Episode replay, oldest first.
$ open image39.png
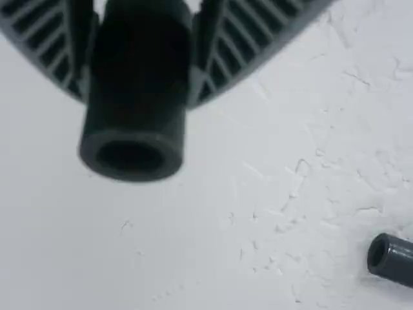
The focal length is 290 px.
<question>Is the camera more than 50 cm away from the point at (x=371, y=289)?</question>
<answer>no</answer>
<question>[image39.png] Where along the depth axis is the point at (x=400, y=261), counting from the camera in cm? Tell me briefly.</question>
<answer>I'd estimate 20.3 cm.</answer>
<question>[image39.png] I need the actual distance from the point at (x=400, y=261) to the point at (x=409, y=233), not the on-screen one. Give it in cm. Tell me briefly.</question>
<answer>roughly 3.5 cm</answer>
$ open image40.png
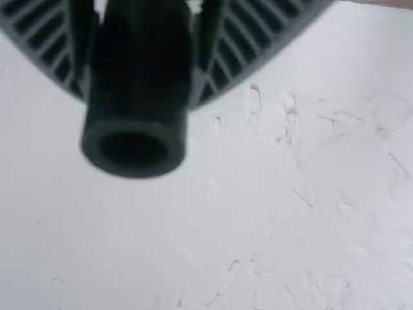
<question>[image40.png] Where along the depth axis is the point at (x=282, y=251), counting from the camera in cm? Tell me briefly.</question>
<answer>The camera is 26.1 cm from the point at (x=282, y=251).</answer>
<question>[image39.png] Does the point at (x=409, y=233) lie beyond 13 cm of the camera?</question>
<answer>yes</answer>
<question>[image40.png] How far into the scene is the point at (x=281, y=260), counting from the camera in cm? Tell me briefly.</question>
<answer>Approximately 26.1 cm.</answer>
